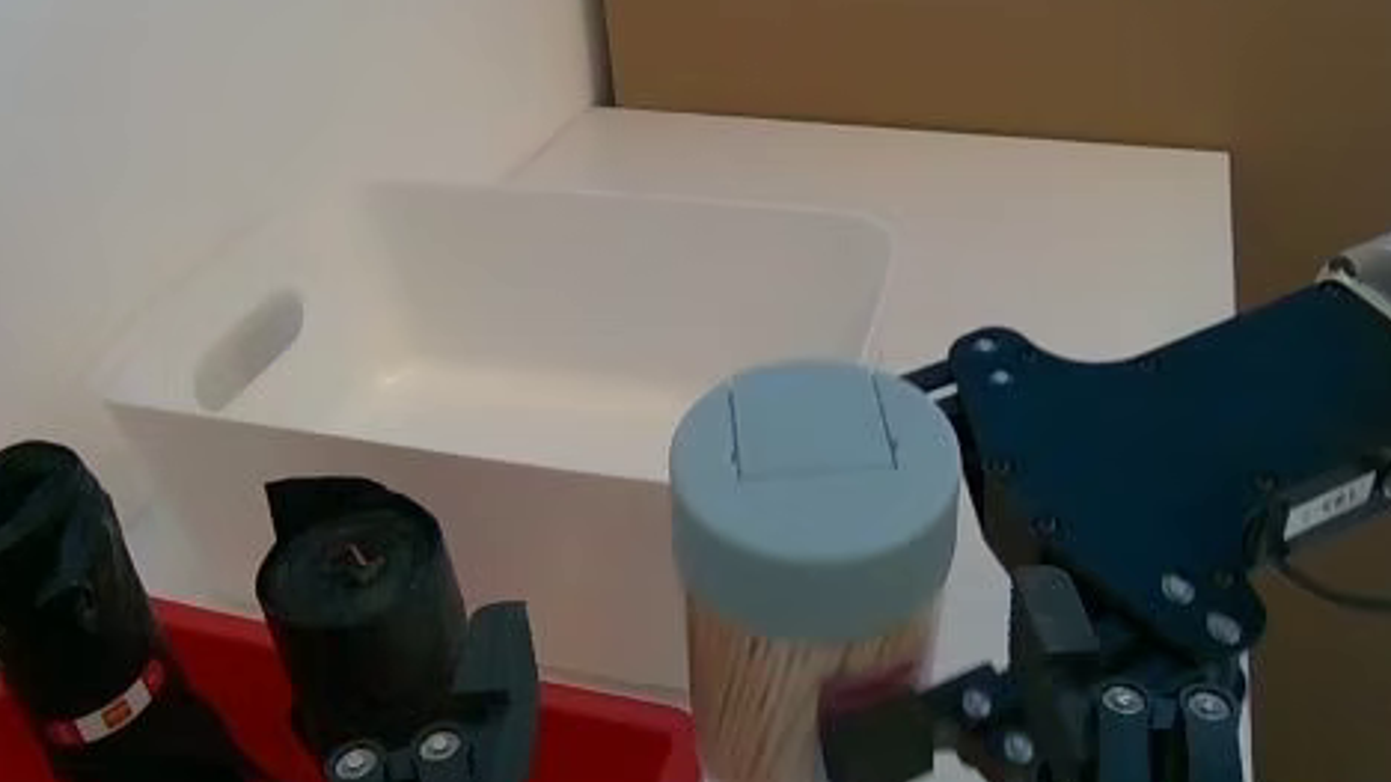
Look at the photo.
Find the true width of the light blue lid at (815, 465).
4.6 centimeters.

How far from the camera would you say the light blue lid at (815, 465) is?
19.7 centimeters.

